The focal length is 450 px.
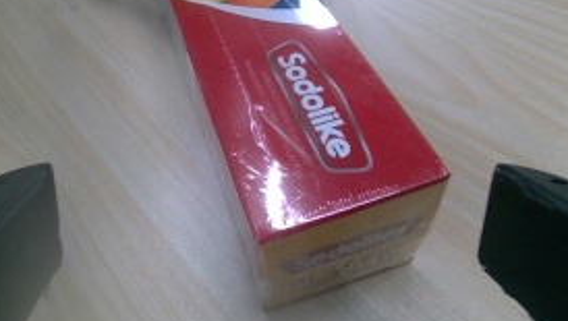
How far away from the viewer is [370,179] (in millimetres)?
112

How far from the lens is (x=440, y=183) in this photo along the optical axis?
4.49 inches

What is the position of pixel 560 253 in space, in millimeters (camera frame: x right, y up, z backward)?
(47, -16, -83)

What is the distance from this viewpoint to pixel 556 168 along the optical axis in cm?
17.4

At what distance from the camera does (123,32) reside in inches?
9.21

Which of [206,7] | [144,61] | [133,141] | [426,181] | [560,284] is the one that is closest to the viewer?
[560,284]

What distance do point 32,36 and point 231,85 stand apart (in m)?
0.171

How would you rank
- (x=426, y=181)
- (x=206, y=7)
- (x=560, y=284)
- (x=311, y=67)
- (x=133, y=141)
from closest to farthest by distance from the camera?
1. (x=560, y=284)
2. (x=426, y=181)
3. (x=311, y=67)
4. (x=206, y=7)
5. (x=133, y=141)

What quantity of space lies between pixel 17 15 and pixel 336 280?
0.241m

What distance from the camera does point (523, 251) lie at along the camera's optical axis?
92 mm

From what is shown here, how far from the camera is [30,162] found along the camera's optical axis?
0.598ft

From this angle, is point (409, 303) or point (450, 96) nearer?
point (409, 303)

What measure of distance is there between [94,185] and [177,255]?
0.049 meters

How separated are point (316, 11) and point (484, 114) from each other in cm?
8.5

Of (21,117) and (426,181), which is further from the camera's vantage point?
(21,117)

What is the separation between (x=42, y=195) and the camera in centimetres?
7.9

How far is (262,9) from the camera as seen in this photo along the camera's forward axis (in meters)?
0.152

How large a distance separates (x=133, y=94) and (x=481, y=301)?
0.161 m

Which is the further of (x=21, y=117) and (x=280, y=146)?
(x=21, y=117)

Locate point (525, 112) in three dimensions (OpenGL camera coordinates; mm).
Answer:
(94, 19, -190)

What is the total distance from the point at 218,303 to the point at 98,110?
10.9 cm

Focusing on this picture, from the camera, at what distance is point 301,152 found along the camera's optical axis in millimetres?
117

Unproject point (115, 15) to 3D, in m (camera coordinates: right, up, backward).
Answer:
(-0.096, 0.082, -0.243)
